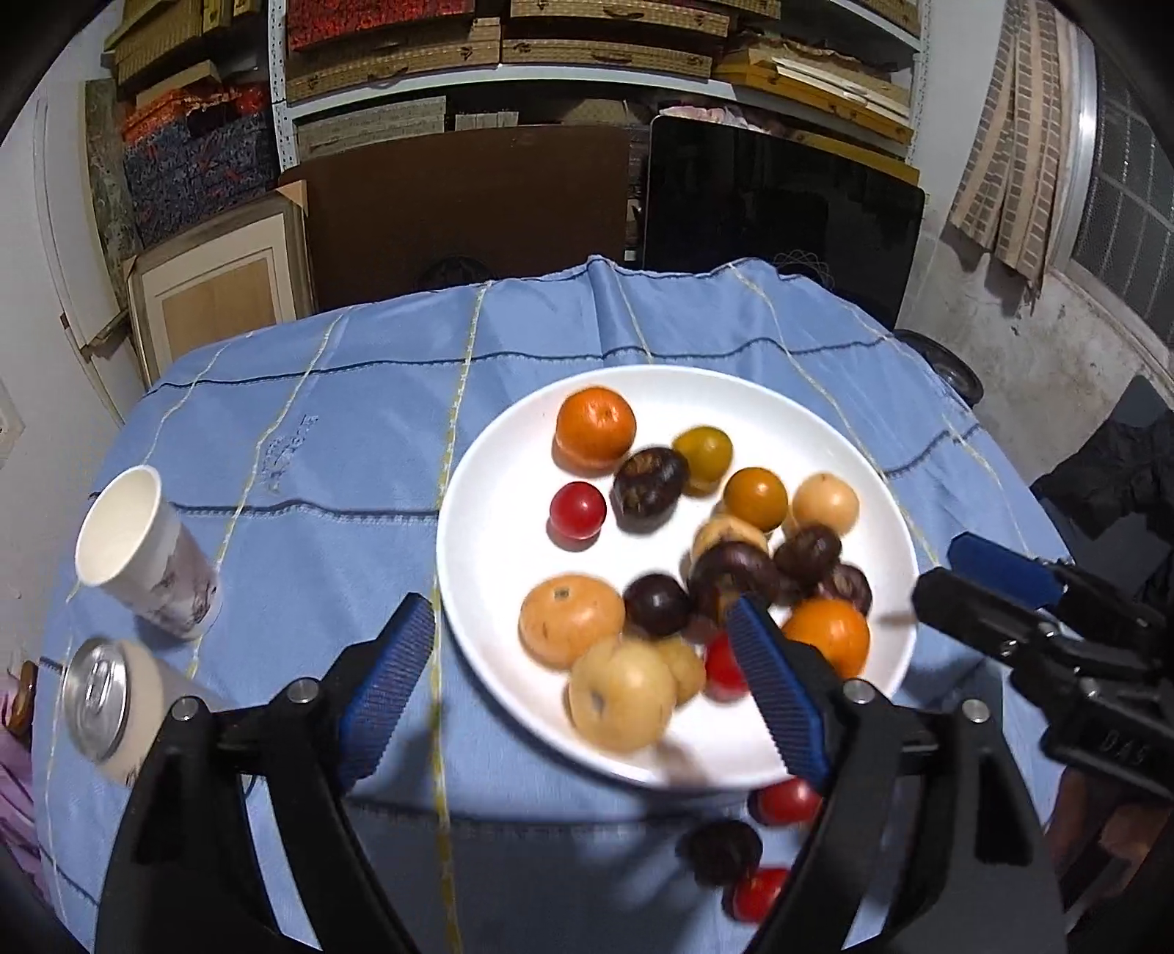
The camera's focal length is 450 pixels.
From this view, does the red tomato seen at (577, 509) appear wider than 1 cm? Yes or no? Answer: Yes.
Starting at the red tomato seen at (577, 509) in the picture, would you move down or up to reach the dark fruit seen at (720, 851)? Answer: Down.
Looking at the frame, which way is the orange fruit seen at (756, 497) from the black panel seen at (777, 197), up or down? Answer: Down.
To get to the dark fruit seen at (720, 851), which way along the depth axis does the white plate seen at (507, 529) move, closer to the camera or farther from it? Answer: Closer.
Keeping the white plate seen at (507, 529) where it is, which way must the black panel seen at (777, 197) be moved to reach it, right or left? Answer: Left.
